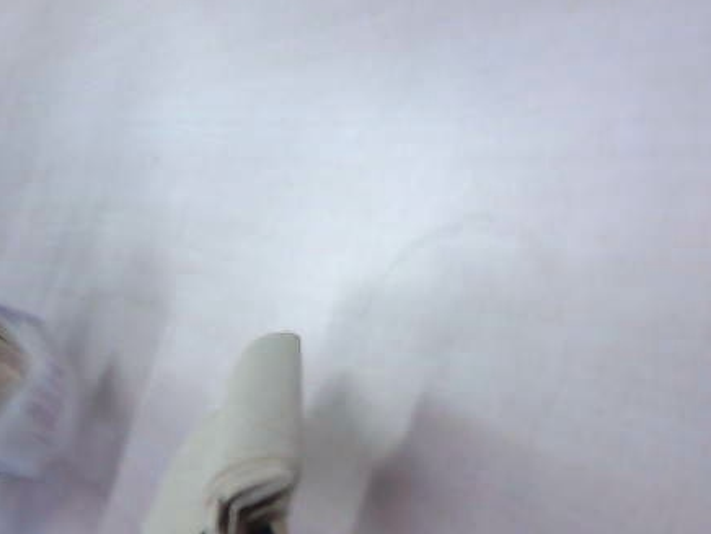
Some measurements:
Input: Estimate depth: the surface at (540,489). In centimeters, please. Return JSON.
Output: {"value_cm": 13.9}
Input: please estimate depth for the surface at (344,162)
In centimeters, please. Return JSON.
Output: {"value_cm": 20.7}
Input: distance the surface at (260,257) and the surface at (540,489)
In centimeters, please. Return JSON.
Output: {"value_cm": 11.0}
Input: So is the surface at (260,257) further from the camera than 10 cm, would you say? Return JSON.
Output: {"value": true}
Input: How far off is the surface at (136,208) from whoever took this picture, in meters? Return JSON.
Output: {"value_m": 0.283}
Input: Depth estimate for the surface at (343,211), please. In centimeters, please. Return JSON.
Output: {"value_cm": 20.1}
